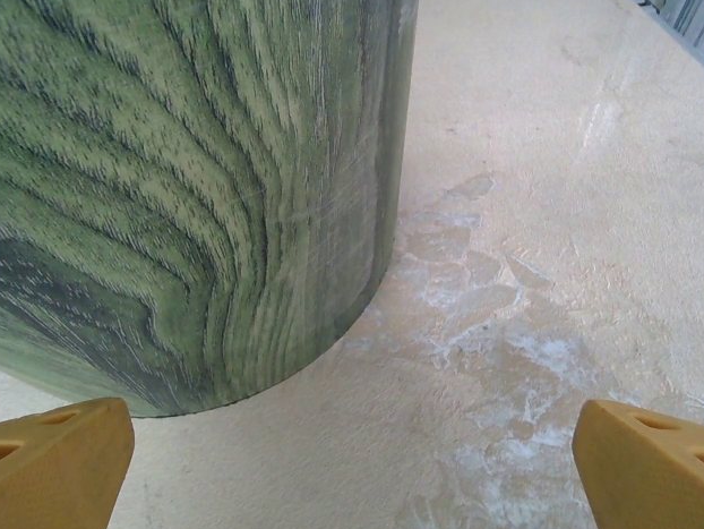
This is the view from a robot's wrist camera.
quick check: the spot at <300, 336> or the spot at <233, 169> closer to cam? the spot at <233, 169>
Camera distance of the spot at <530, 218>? 21 cm
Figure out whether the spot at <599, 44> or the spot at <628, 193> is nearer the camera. the spot at <628, 193>
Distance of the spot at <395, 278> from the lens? 19 cm
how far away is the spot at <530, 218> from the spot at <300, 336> 12 cm
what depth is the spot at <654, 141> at 23 cm
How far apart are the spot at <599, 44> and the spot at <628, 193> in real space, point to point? 14 cm
